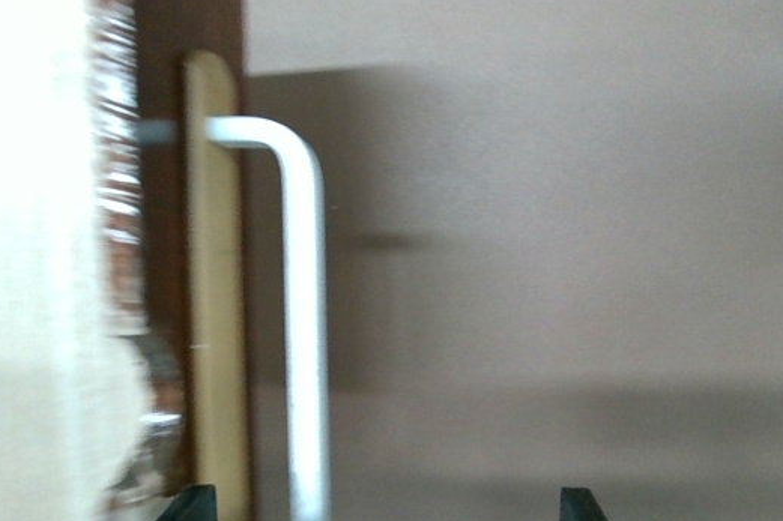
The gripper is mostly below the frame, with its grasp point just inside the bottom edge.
the white handle along-axis offset from the jaw tips (cm) ... 2.3
claw alignment to the white handle (cm; positive means right and up) ... -4.7, +10.6
